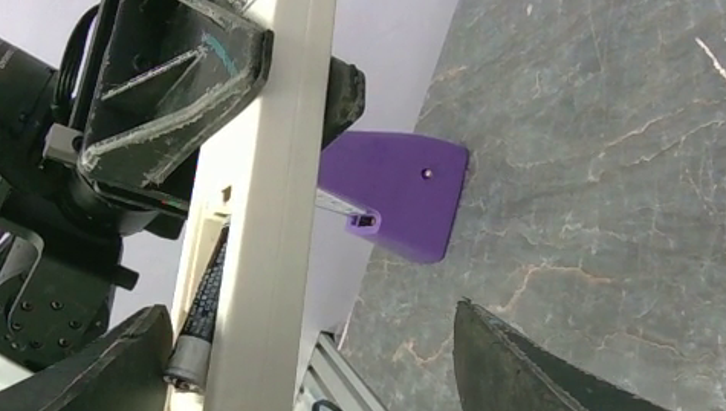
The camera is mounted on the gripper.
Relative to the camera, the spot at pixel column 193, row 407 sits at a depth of 0.141 m.
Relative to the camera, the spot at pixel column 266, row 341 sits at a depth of 0.140 m.
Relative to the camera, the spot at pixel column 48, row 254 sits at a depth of 0.299 m.
